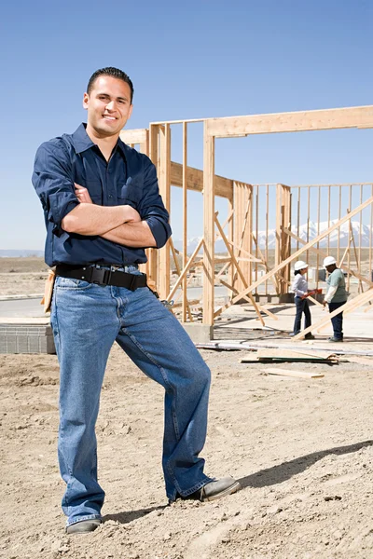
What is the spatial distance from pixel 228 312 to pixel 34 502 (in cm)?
1223

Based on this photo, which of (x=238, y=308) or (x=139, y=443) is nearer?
(x=139, y=443)

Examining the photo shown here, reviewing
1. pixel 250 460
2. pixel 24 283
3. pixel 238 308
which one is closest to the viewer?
pixel 250 460

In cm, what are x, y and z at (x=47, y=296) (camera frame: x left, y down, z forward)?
(71, 9, 328)

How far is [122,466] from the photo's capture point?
4820mm

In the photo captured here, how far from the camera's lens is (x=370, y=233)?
19859 mm

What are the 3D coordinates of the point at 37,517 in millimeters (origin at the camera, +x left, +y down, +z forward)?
(893, 1430, 3848)

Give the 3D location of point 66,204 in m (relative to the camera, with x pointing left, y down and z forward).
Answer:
(0.55, -0.34, 2.94)

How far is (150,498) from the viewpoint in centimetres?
394

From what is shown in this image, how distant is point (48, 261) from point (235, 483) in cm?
156

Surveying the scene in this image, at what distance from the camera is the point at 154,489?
4.16 metres

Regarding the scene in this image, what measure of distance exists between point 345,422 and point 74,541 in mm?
3144

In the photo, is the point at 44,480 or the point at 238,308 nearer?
the point at 44,480

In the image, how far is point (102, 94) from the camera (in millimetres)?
3109

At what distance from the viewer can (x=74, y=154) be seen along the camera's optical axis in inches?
123

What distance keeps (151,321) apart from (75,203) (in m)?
0.69

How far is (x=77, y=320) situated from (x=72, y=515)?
93 centimetres

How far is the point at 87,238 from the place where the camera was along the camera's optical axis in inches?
121

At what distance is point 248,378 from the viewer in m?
7.82

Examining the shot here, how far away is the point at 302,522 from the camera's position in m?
2.89

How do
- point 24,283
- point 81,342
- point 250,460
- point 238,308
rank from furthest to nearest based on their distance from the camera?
point 24,283 → point 238,308 → point 250,460 → point 81,342

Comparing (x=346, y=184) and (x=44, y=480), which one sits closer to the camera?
(x=44, y=480)

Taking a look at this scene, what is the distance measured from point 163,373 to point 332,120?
296 inches
